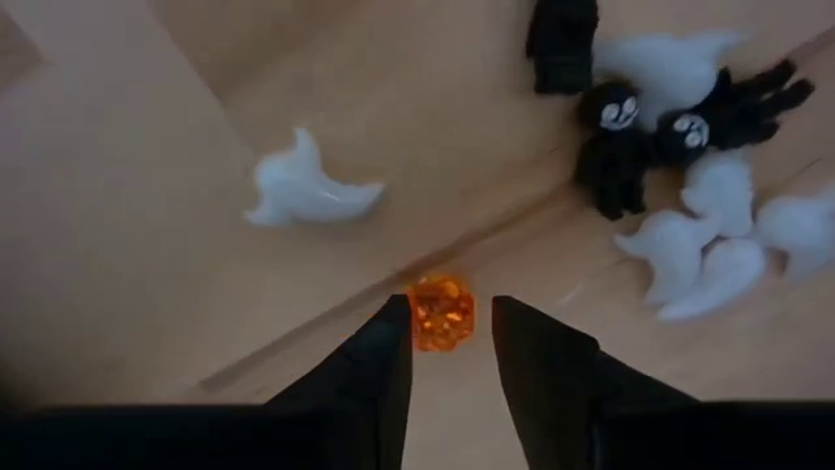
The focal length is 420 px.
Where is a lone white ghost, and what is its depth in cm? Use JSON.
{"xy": [309, 191], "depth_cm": 11.1}
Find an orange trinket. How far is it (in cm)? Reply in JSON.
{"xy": [442, 311], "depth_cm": 12.1}
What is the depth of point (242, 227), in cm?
11.7
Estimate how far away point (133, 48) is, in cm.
10.0
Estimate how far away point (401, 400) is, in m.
0.07
